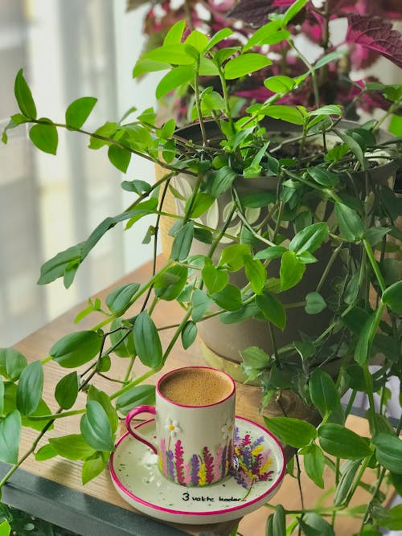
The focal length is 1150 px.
**Determine the distance from the coffee cup at (191, 424) to the ceramic plant pot at (298, 320). Answer in a sentence.**
The distance from the coffee cup at (191, 424) to the ceramic plant pot at (298, 320) is 14.0 centimetres.

**I'd like the real length of the ceramic plant pot at (298, 320), please. Answer in a sentence.**
The longest side of the ceramic plant pot at (298, 320) is approximately 19.8 centimetres.

**How much does the saucer at (209, 497) measure along its longest side? Answer in a sentence.**
The estimated length of the saucer at (209, 497) is 11.9 centimetres.

**Estimate the camera's range to the saucer at (209, 497). Answer in a sentence.**
The range from the camera to the saucer at (209, 497) is 79.8 centimetres.

